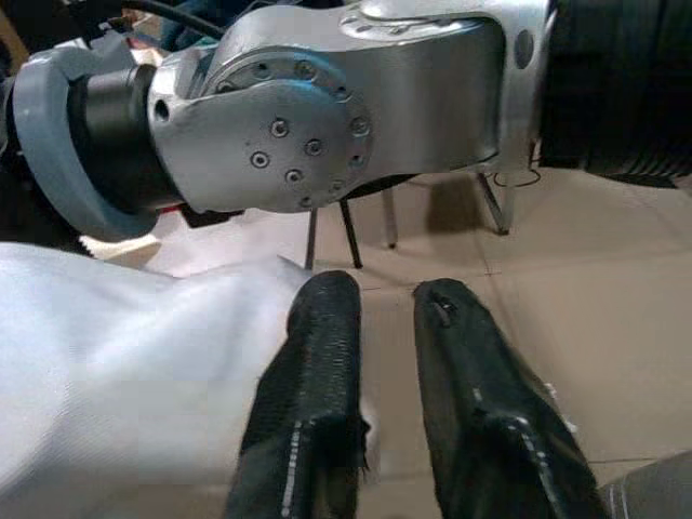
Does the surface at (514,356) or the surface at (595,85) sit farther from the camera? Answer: The surface at (595,85).
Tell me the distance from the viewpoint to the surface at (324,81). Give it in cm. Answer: 12.8 cm.
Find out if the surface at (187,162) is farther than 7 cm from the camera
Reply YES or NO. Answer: YES.
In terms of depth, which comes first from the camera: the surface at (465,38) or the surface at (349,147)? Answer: The surface at (465,38).
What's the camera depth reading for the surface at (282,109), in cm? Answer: 13.0 cm.
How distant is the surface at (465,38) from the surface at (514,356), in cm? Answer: 9.2 cm.
